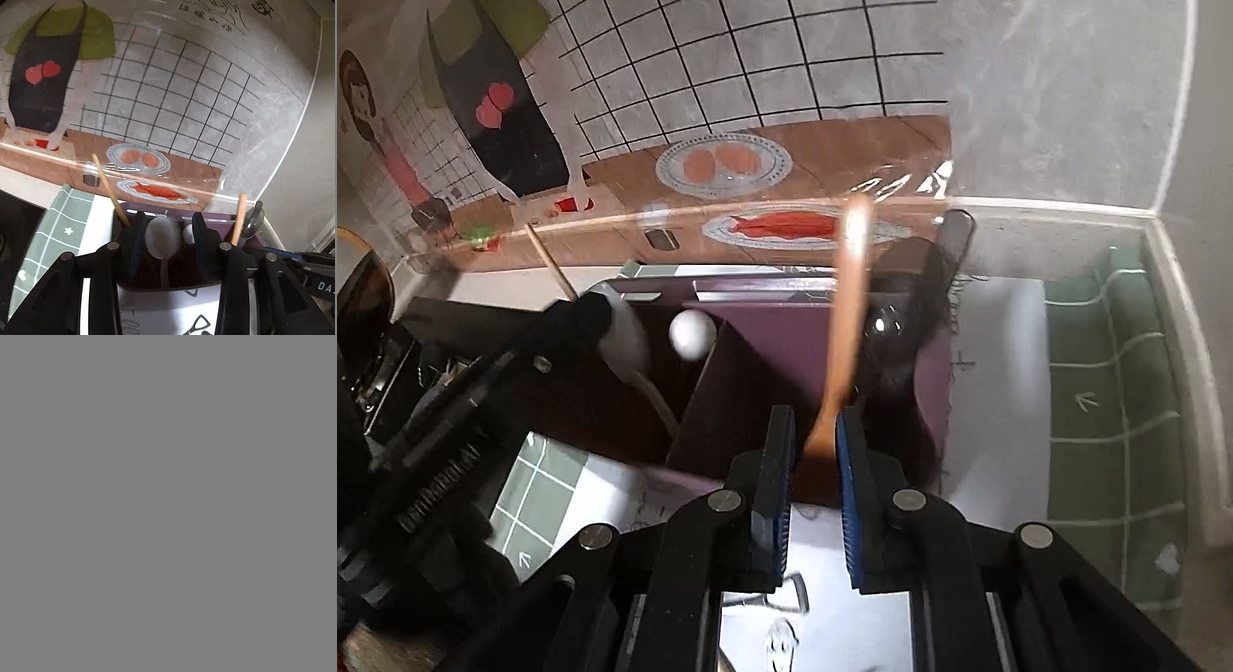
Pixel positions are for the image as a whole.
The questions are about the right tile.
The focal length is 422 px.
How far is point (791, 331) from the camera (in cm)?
17.7
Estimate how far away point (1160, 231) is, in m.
0.201
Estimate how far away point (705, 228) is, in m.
0.333
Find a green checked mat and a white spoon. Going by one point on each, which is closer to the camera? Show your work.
Green checked mat: pixel (1109, 395), depth ≈ 19.9 cm
White spoon: pixel (692, 334), depth ≈ 17.3 cm
Compare the depths: 17.3 < 19.9
Answer: white spoon
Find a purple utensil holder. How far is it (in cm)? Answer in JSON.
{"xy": [788, 340], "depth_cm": 18.1}
